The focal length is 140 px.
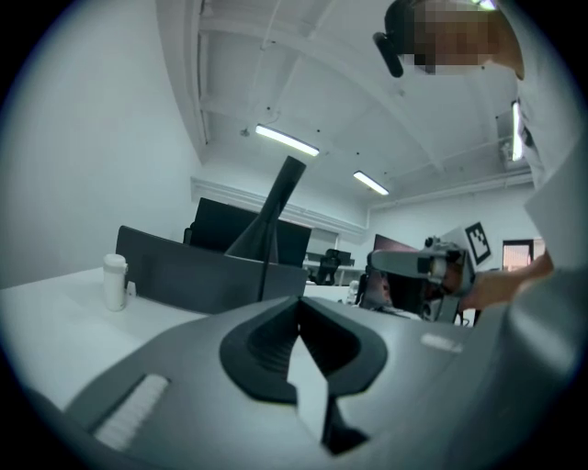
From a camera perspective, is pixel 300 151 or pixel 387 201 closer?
pixel 300 151

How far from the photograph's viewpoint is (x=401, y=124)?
5.973 feet

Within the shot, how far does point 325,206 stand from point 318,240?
1121mm

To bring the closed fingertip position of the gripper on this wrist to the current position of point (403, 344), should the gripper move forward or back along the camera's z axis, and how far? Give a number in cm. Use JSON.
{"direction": "back", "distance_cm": 6.9}

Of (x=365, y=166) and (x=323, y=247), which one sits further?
(x=323, y=247)

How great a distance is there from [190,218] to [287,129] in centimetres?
305.4

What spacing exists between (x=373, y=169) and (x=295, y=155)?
2135 mm

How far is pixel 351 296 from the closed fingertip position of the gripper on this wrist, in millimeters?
929

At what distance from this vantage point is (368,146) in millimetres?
2610

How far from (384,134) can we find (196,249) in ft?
11.445

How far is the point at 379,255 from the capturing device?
15.8cm

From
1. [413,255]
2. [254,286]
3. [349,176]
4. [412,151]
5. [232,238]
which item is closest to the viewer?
[413,255]

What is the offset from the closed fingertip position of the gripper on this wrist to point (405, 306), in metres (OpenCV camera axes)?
(0.165, 0.061, 0.058)

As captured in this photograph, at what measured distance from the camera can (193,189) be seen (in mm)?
2798

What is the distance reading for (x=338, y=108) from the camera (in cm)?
195.5

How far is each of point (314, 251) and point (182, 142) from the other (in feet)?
13.620

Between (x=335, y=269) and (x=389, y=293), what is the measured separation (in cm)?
323.8

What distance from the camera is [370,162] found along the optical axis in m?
3.080

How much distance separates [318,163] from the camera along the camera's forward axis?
3.508 metres

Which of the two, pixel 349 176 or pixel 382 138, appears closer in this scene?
pixel 382 138

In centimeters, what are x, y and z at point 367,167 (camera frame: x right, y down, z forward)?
(193.4, -176.2, 327.0)

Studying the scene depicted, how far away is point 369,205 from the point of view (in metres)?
4.529

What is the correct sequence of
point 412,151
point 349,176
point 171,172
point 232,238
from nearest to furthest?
point 232,238
point 171,172
point 412,151
point 349,176

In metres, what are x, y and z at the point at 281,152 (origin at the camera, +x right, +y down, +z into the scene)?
(-0.347, -2.112, 3.333)

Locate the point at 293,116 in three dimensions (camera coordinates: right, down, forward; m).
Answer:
(-0.026, -2.348, 2.289)

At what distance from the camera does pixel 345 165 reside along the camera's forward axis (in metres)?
3.406

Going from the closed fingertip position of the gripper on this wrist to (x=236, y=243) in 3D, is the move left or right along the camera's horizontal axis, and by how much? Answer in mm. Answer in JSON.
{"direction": "left", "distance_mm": 139}
